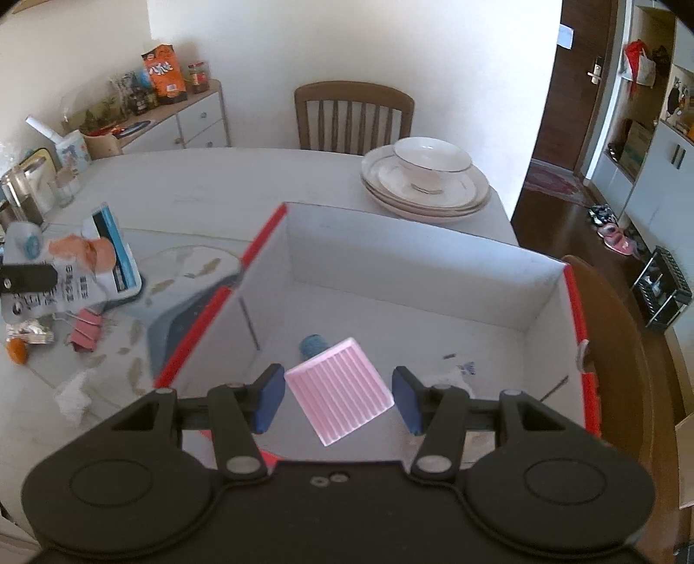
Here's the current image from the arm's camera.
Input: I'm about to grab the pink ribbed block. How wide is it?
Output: 4.1 centimeters
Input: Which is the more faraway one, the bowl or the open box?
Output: the bowl
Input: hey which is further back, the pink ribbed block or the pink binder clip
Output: the pink binder clip
